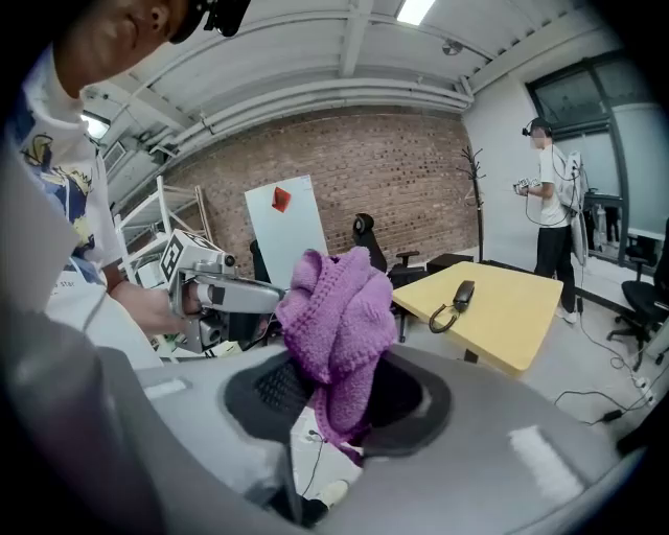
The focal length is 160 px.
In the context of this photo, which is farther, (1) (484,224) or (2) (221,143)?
(1) (484,224)

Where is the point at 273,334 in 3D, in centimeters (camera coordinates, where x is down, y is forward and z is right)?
(76.9, 158.4, -74.0)

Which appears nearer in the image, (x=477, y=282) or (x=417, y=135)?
(x=477, y=282)

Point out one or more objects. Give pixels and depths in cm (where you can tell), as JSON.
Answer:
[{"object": "bunched purple knitted cloth", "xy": [341, 319]}, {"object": "telephone", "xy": [462, 294], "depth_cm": 46.7}]

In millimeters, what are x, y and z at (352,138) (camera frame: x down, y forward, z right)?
(-1494, 1547, 148)

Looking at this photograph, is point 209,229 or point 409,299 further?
point 209,229

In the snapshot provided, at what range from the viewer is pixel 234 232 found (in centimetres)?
164.1

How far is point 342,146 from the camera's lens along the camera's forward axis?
61.50 inches

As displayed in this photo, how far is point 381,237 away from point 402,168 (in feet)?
3.027

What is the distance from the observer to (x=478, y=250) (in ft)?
6.970

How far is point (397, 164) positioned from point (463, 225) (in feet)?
4.465

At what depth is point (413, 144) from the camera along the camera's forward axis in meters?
1.626

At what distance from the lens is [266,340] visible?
1.510m

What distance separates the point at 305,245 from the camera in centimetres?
119.3

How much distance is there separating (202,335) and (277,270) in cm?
109.7

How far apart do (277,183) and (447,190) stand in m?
2.167

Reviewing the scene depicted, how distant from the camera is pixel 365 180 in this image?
169.2cm

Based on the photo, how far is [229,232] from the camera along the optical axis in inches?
64.12
